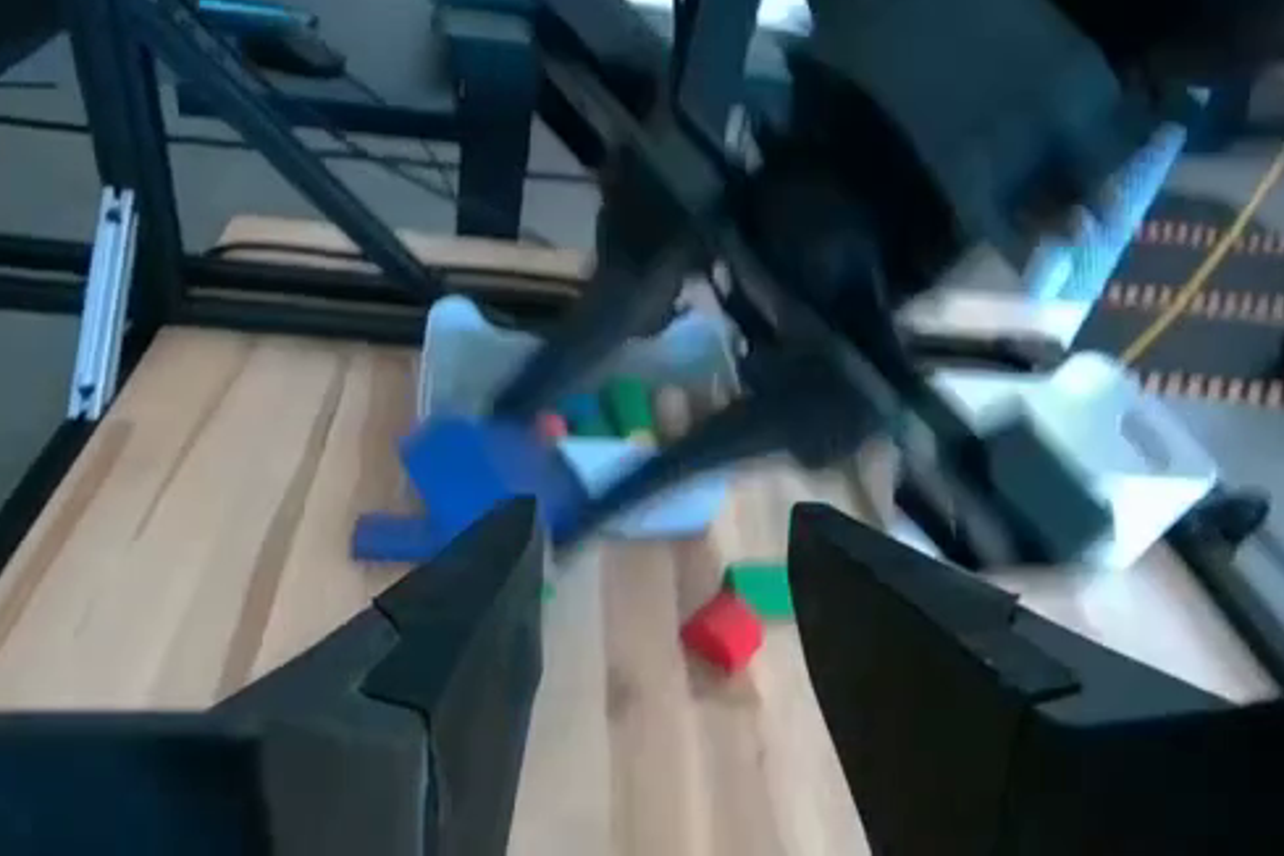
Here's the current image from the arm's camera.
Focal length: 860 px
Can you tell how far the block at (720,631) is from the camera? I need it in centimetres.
Maybe 45.7 centimetres.
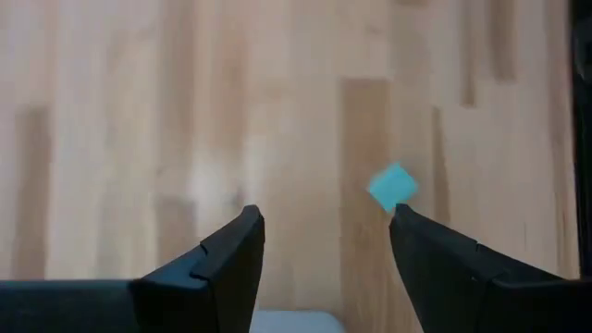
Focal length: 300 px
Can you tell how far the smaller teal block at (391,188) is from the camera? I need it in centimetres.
Maybe 27.3 centimetres.
